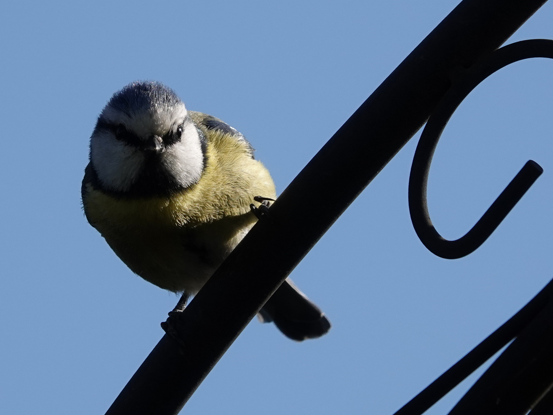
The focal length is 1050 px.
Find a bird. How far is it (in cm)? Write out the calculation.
Position in the image: (180, 198)
Edge pixels: (104, 107), (302, 340)
Span in pixels = sqrt((302 - 104)**2 + (340 - 107)**2) = 306 px
Physical span ~ 6.3 cm
Depth = focal length * physical span / span in pixels = 1050 * 6.3 / 306 = 21.6 cm
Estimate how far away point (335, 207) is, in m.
0.160
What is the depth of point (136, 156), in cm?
21.5
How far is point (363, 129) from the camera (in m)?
0.157
